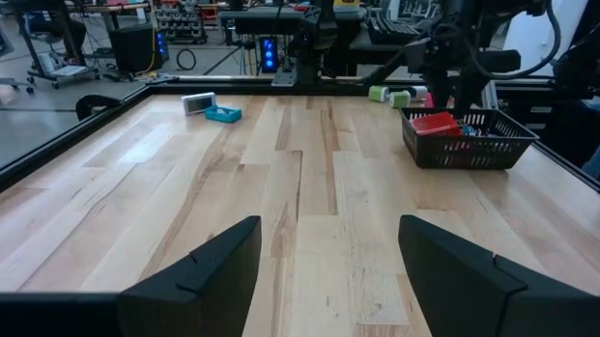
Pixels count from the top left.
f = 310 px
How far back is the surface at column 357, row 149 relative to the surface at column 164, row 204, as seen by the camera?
About 12.7 centimeters.
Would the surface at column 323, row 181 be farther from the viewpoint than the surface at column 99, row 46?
No
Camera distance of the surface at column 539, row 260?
It's roughly 26.9 centimeters from the lens.
